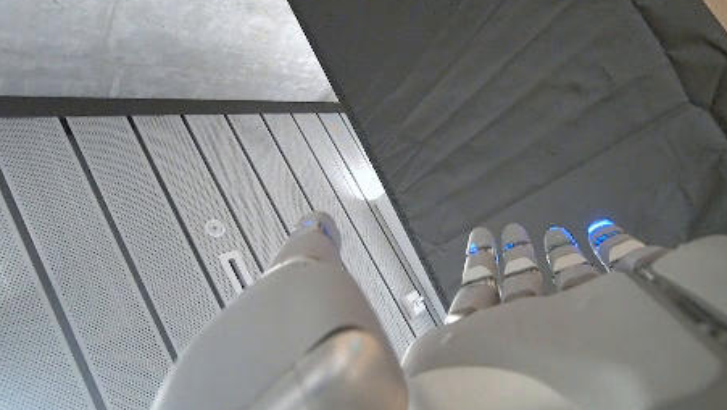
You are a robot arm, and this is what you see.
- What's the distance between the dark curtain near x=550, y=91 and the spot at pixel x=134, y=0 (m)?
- 1.35 m.
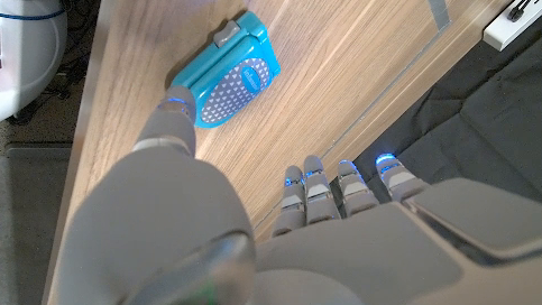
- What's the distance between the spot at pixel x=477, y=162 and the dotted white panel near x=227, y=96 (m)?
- 0.80 m.
